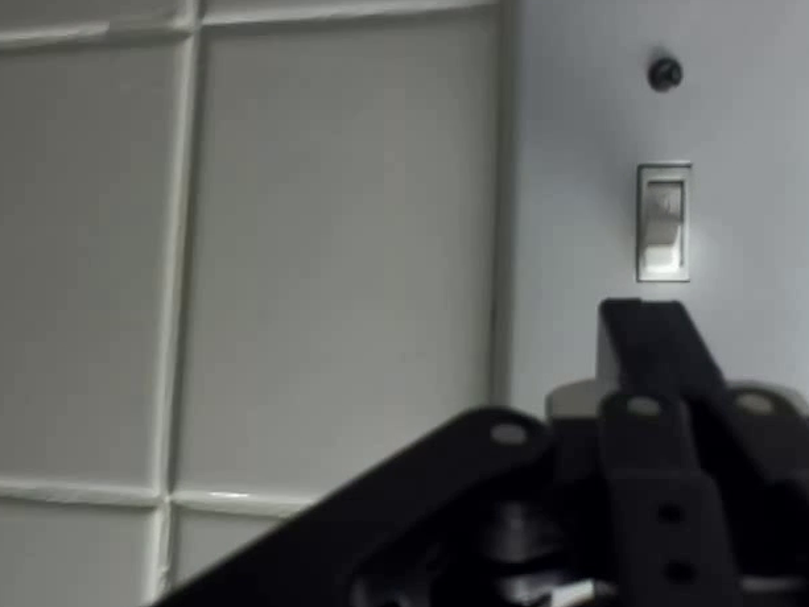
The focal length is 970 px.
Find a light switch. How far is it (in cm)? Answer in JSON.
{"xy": [664, 181], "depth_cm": 19.2}
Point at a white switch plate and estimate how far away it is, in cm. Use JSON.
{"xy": [741, 9], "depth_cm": 19.4}
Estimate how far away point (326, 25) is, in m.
0.222
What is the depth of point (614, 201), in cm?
19.4
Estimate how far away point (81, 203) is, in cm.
23.4
